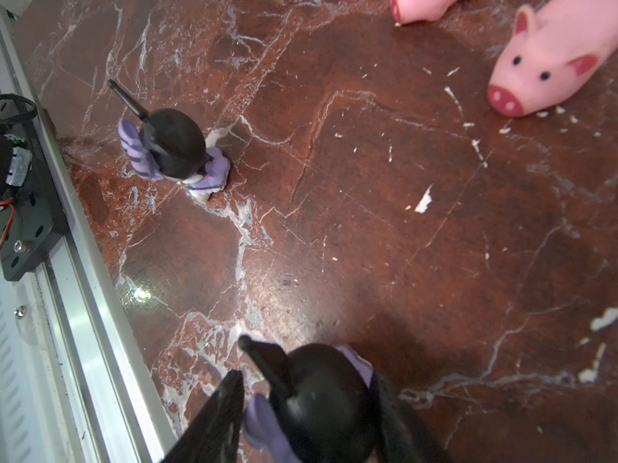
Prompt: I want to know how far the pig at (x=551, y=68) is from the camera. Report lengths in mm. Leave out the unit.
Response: 98

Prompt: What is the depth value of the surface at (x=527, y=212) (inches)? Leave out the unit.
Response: 4.4

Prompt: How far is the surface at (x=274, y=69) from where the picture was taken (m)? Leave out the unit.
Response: 0.172

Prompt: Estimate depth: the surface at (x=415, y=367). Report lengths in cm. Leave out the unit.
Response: 11.3

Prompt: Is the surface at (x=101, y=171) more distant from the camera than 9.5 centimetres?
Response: yes

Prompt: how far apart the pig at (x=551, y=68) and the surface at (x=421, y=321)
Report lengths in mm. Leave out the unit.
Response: 102

